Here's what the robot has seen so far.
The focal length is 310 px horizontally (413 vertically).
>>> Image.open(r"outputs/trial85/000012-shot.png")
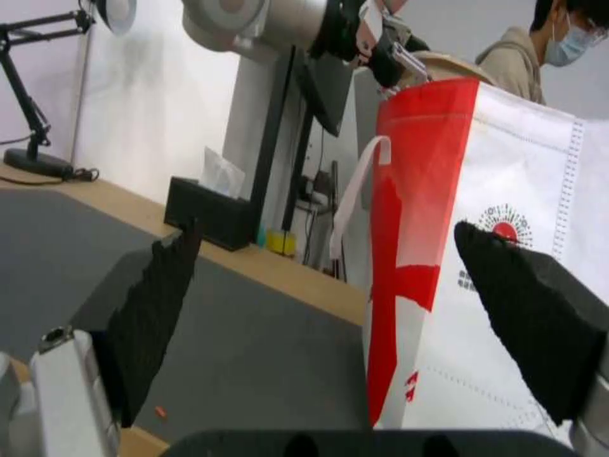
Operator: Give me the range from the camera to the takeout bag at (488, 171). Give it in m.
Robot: Approximately 0.25 m
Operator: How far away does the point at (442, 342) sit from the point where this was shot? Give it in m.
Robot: Approximately 0.25 m
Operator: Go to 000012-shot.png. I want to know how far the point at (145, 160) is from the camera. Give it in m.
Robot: Approximately 0.99 m
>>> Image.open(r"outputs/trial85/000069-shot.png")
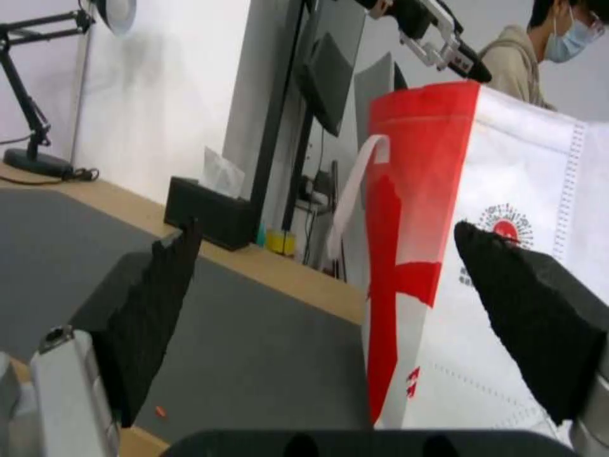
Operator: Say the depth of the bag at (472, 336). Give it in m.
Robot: Approximately 0.25 m
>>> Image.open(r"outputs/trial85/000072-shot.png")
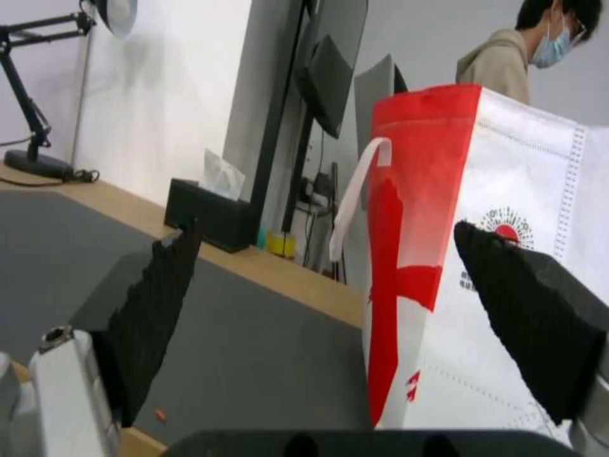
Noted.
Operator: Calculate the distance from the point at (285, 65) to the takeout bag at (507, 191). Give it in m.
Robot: Approximately 0.88 m
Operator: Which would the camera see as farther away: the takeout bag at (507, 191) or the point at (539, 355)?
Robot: The takeout bag at (507, 191)
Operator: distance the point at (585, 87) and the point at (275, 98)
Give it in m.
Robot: Approximately 2.75 m
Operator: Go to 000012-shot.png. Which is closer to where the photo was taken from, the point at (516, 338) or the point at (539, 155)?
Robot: The point at (516, 338)
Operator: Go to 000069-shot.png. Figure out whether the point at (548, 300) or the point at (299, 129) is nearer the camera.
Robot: The point at (548, 300)
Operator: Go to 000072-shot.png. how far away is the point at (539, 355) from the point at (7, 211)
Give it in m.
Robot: Approximately 0.77 m
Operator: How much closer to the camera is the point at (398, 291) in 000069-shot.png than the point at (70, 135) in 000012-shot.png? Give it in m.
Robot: 0.72 m
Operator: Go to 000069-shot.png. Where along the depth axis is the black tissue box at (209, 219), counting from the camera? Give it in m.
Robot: Approximately 0.77 m
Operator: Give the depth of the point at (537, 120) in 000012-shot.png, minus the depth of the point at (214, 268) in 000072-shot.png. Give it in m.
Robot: -0.39 m
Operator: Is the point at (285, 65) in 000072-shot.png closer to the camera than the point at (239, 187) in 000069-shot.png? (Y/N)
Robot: N
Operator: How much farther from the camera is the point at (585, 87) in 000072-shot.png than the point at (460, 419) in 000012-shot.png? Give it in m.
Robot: 2.16 m
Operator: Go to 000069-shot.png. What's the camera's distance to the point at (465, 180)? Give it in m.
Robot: Approximately 0.25 m
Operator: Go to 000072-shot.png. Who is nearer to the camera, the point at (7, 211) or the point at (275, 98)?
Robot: The point at (7, 211)
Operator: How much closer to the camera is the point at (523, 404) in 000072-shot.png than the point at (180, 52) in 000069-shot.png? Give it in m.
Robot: 0.70 m
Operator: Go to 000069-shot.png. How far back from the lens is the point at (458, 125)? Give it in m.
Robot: Approximately 0.26 m
